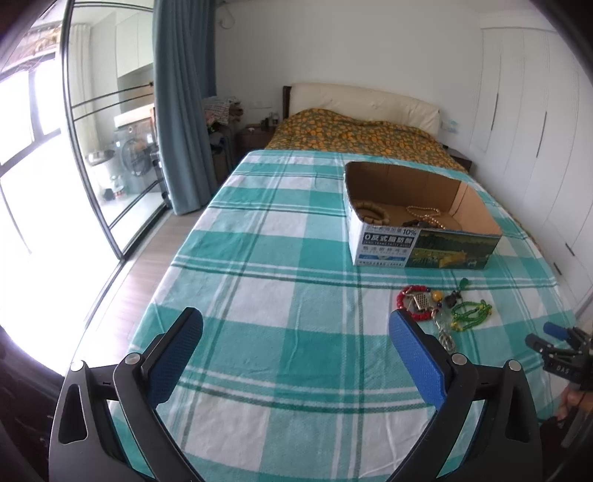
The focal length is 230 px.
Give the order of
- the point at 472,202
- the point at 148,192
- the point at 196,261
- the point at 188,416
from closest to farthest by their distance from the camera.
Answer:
the point at 188,416
the point at 196,261
the point at 472,202
the point at 148,192

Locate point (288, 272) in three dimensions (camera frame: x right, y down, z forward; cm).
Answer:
(-0.9, 4.0, 33.6)

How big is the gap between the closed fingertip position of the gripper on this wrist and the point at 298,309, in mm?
164

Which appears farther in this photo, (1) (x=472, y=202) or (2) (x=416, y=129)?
(2) (x=416, y=129)

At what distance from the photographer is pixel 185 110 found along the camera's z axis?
138.0cm

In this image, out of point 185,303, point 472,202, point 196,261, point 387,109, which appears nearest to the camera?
point 185,303

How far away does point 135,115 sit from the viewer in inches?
65.87

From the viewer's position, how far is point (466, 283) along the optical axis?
0.996ft

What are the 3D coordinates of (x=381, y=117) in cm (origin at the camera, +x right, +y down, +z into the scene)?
(90.5, -133.1, 199.3)

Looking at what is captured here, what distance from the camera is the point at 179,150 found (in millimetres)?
1493

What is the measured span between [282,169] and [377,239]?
40.6cm

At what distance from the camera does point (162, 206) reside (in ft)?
6.032

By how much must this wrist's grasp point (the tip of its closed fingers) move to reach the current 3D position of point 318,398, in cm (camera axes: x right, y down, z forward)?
(2.5, 12.3, 6.8)

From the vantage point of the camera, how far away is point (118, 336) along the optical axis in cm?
94.9

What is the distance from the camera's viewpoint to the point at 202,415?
0.575 ft

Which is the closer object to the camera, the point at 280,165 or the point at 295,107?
the point at 280,165

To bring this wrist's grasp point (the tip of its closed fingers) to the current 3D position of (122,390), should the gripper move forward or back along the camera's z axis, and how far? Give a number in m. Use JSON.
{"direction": "back", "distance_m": 0.085}

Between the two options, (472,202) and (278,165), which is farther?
(278,165)

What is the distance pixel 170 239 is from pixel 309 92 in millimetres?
1915

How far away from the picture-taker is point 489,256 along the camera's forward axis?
1.002 feet

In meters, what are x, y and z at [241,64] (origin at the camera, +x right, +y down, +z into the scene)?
(-0.580, -1.992, 1.891)

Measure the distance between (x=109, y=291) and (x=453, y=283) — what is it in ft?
5.868

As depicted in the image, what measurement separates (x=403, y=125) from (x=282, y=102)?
1.323 metres

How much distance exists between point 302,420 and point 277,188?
1.551 ft

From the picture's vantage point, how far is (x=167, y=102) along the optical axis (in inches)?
48.83

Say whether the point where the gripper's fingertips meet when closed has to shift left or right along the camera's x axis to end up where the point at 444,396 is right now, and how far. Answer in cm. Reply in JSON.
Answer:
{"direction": "right", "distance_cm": 5.0}

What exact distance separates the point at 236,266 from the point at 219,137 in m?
2.079
